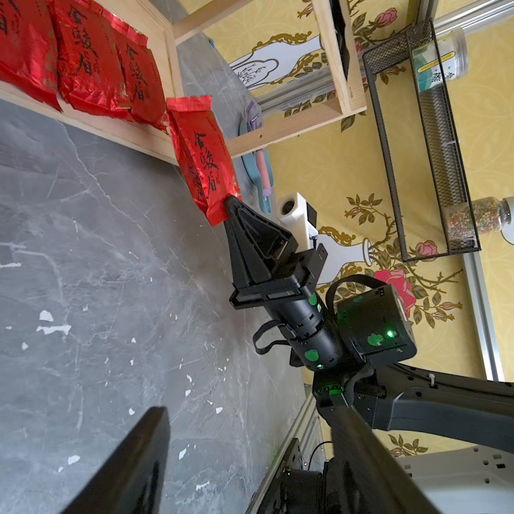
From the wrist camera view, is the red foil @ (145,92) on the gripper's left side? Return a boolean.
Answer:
true
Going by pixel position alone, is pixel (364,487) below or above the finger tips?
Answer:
Pixel (364,487) appears below the finger tips in the image.
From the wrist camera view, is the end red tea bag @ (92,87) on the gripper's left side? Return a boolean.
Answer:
true
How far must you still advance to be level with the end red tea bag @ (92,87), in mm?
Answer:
Estimated 189 mm.
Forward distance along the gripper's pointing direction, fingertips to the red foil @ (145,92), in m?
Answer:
Something like 0.250 m.
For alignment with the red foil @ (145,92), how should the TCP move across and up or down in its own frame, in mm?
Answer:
The in-plane displacement from the gripper axis to the red foil @ (145,92) amounts to 94 mm to the left and 91 mm up.
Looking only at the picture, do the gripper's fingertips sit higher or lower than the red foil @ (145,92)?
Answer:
The gripper's fingertips are lower in the picture.
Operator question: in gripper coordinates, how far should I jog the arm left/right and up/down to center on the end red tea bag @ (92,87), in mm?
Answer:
Shift 115 mm to the left and 94 mm up.
